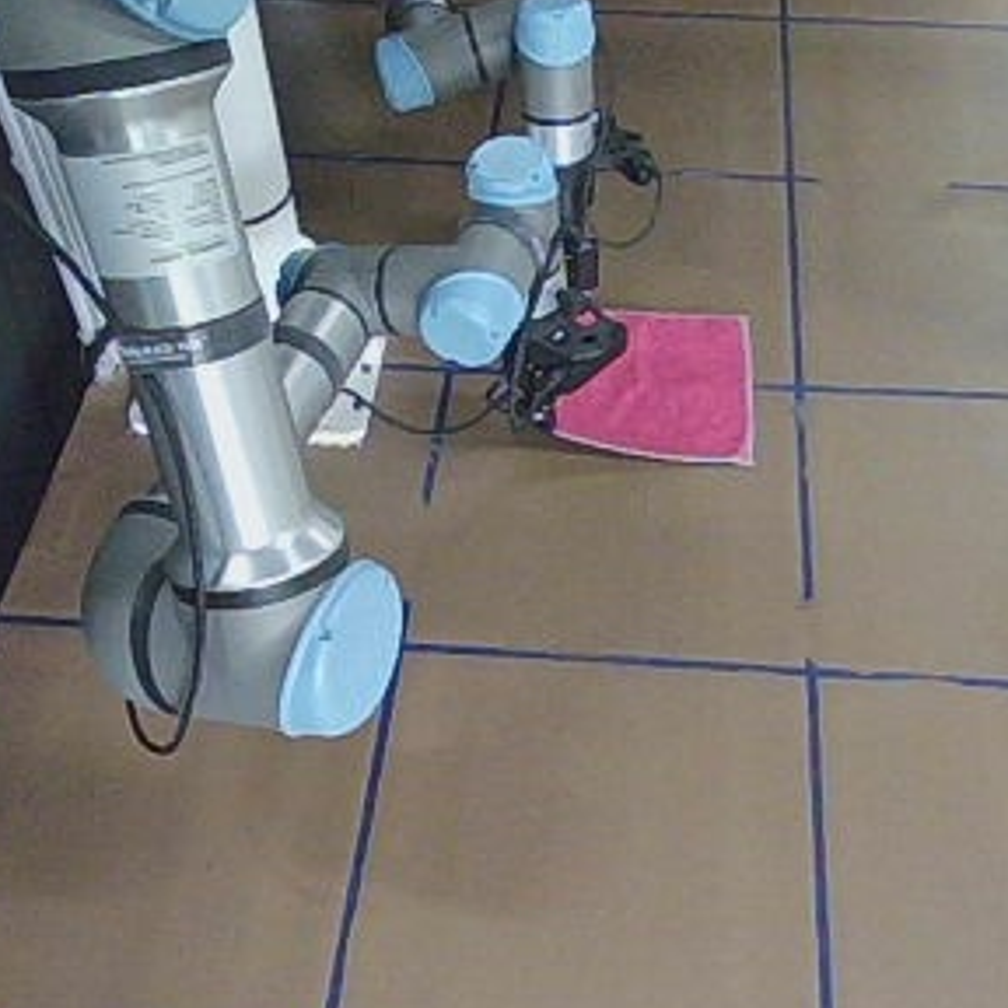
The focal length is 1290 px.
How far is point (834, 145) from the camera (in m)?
1.73
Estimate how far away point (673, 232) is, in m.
1.63
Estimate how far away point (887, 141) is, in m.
1.75
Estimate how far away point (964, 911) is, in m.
1.09
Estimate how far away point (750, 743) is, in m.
1.19
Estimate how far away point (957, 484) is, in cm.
138.2
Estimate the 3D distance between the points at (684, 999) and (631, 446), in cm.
62.7
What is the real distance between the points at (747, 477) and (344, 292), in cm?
49.1
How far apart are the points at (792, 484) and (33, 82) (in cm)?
90.1
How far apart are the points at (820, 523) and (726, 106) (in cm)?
77.4
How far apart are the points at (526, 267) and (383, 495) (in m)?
0.37
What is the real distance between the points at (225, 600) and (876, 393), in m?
0.92
